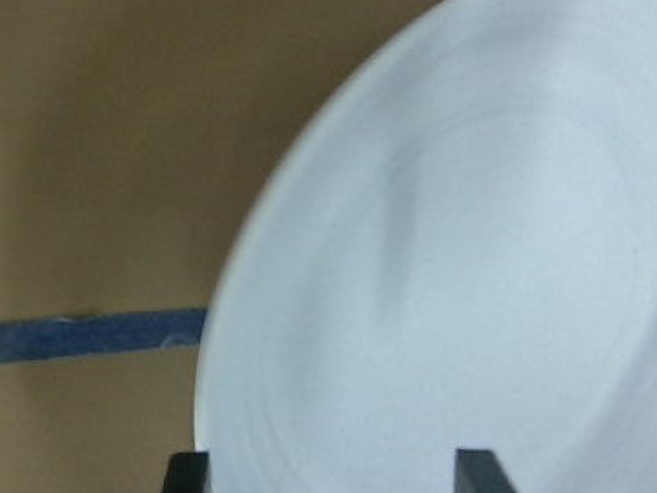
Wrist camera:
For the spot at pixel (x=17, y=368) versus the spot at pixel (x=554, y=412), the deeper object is the spot at pixel (x=554, y=412).
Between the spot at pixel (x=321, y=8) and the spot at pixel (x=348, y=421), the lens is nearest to the spot at pixel (x=321, y=8).
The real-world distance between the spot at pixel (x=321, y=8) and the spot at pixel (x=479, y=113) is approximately 2 inches.
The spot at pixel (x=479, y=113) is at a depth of 9 inches.
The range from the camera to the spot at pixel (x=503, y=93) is 9 inches.
